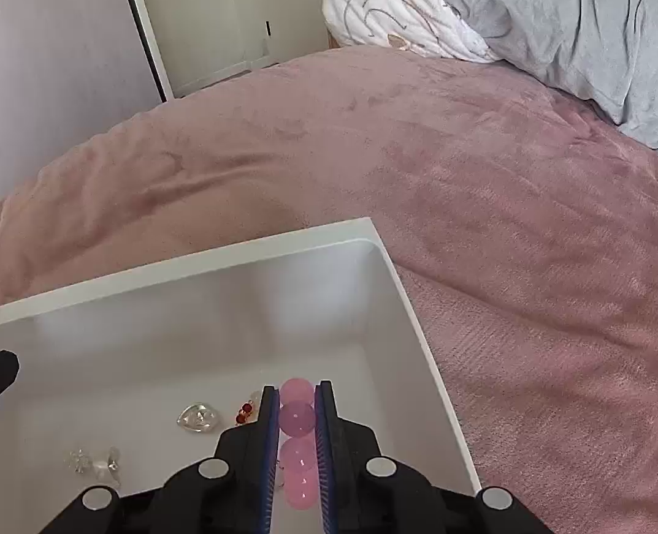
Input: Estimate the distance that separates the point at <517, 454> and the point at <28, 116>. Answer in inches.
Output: 66.2
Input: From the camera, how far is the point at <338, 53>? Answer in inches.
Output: 23.4
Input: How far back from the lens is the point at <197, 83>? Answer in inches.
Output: 80.2
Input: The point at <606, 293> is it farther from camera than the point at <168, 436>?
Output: Yes.
